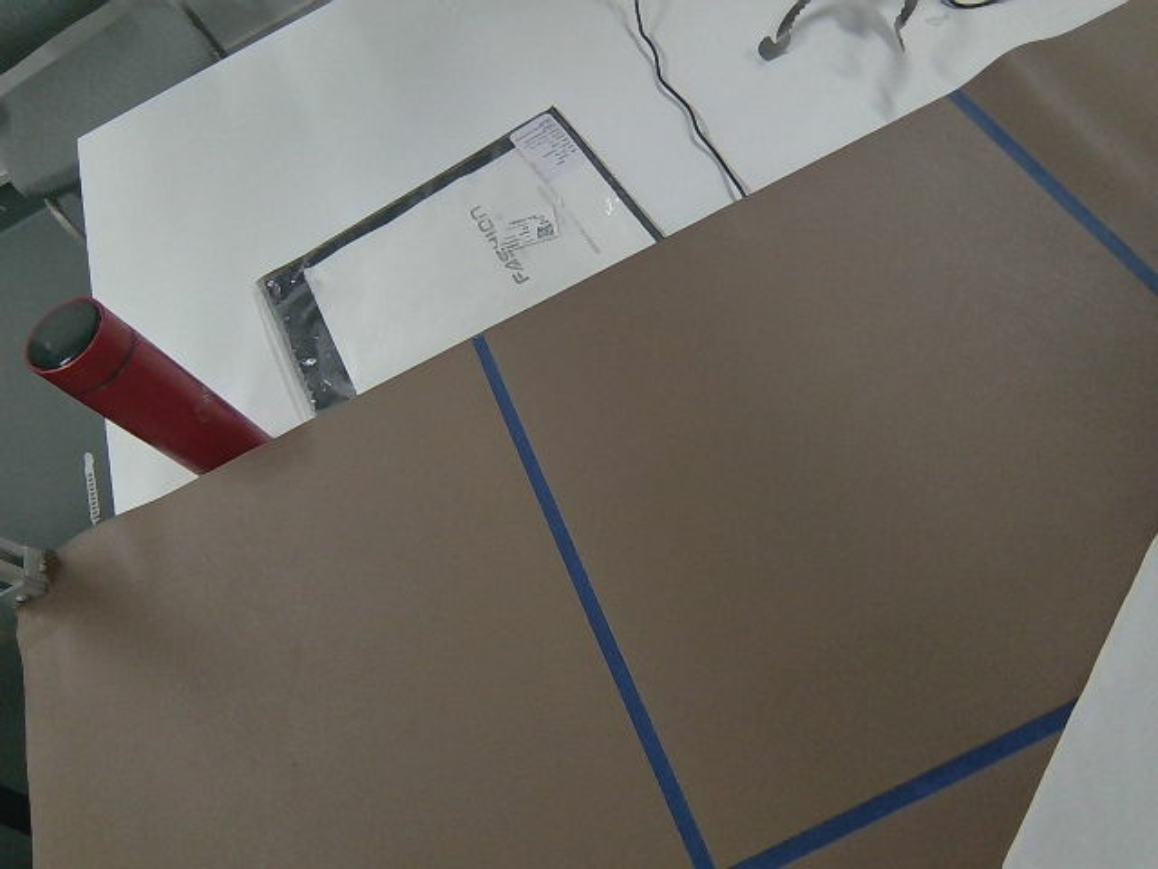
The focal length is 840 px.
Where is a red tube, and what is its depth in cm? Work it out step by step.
Location: (145, 391)
Edges: (40, 318), (227, 461)
Size in pixels = √((227 - 40)² + (461 - 318)²) = 235 px
Actual size ≈ 16.4 cm
Distance from the camera = focal length × actual size / size in pixels = 840 × 16.4 / 235 = 58.6 cm
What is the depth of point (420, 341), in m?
0.789
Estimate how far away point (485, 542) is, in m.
0.558
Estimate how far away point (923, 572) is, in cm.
47.9
